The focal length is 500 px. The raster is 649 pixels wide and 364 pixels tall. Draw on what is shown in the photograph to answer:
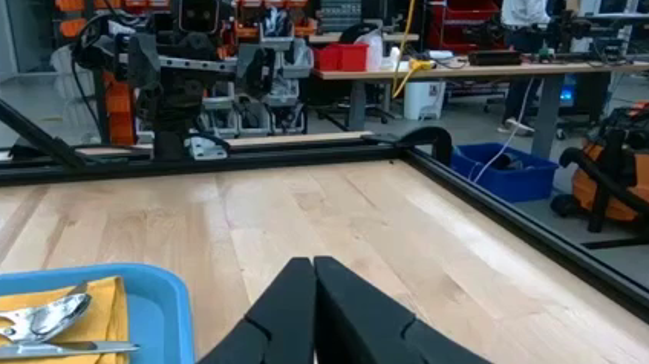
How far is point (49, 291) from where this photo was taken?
39.0 cm

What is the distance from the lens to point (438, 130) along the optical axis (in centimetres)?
82.5

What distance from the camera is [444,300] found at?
43.1cm

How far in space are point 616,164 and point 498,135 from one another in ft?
4.042

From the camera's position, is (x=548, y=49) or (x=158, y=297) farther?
(x=548, y=49)

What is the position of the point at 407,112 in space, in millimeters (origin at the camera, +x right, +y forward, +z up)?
(662, 4172, 566)

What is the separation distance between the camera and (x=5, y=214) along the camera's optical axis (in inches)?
21.86

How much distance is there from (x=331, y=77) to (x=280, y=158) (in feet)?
5.360

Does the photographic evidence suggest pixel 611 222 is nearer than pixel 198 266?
No

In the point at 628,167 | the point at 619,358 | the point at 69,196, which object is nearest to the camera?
the point at 619,358

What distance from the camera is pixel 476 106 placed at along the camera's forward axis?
4.624 metres

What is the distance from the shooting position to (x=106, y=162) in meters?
0.683

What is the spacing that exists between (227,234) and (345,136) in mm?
382

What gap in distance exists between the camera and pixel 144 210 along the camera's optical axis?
0.589 metres

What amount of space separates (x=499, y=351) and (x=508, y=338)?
19 mm

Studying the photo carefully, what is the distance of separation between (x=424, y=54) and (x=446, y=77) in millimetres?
277

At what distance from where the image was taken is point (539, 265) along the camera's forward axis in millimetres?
495

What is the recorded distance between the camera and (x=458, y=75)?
8.275 ft

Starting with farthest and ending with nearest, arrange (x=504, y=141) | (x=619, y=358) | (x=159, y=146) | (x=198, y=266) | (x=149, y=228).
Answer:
1. (x=504, y=141)
2. (x=159, y=146)
3. (x=149, y=228)
4. (x=198, y=266)
5. (x=619, y=358)

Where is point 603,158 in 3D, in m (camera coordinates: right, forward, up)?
(1.305, 2.514, 0.110)

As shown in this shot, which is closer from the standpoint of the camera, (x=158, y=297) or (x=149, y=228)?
(x=158, y=297)

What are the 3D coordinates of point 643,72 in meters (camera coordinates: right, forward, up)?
(1.742, 2.969, 0.602)

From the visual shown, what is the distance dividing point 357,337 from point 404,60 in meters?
2.612
